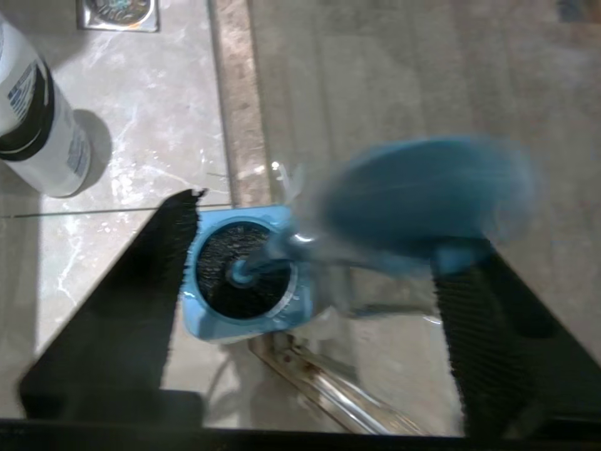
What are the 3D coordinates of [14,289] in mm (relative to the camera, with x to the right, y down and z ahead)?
(-315, 70, 416)

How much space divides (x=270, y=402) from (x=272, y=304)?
0.212 m

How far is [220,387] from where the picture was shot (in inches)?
18.11

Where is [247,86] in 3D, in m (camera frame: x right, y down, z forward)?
(-0.064, -0.165, 0.469)

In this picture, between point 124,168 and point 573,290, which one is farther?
point 573,290

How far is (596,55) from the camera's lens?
67.5 centimetres

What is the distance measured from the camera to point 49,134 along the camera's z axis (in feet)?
1.077

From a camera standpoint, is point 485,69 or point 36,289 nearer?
point 36,289

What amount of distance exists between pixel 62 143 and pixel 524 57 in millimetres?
648

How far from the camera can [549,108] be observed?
0.624 meters

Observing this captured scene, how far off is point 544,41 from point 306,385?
0.628 metres

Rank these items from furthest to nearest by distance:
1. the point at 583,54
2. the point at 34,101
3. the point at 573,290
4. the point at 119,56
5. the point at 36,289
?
the point at 583,54 → the point at 573,290 → the point at 119,56 → the point at 36,289 → the point at 34,101

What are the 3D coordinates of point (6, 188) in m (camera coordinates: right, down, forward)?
(-0.335, -0.043, 0.430)

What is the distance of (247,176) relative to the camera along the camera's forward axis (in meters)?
0.452

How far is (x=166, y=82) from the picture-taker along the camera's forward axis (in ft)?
1.633

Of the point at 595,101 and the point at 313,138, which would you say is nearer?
the point at 313,138

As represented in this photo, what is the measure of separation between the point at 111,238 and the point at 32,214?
9.2cm

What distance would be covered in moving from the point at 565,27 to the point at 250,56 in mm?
529

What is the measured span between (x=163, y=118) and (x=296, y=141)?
0.168 metres

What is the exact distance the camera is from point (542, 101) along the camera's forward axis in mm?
623

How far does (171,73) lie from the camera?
1.644 ft

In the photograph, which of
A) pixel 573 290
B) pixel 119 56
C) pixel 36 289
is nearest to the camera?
pixel 36 289

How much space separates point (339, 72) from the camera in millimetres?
533
